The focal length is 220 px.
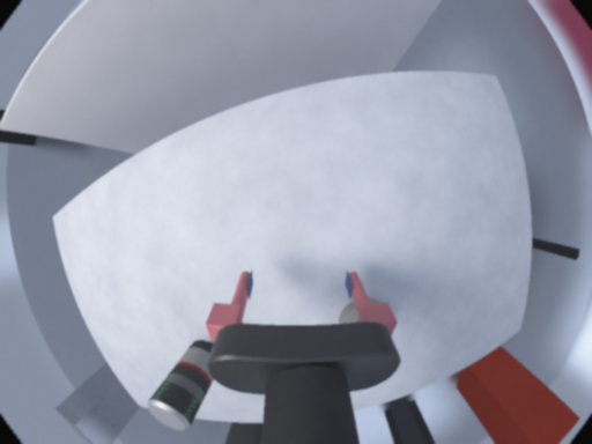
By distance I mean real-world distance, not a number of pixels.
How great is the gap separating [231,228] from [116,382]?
196.2 cm

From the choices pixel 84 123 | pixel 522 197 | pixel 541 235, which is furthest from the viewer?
pixel 541 235

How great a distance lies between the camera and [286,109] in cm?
22.7

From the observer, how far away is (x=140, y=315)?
26.8 cm

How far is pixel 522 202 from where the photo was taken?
22.0 centimetres

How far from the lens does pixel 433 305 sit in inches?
9.61

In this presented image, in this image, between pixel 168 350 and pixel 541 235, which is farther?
pixel 541 235

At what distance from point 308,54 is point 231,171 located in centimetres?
39.7

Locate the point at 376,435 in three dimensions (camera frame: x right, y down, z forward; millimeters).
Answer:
(740, 1966, 1228)

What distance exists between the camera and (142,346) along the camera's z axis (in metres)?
0.28

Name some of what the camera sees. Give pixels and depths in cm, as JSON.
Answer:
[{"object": "can", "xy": [184, 389], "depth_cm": 16.7}]

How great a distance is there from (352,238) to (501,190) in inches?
9.91

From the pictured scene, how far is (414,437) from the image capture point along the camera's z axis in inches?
28.17

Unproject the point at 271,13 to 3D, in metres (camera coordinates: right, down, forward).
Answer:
(-0.043, -0.362, 0.255)

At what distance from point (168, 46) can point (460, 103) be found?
1.576ft

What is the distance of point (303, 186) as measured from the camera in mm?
236

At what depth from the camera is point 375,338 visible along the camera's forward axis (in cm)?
10.3

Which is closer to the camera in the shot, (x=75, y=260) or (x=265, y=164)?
(x=265, y=164)
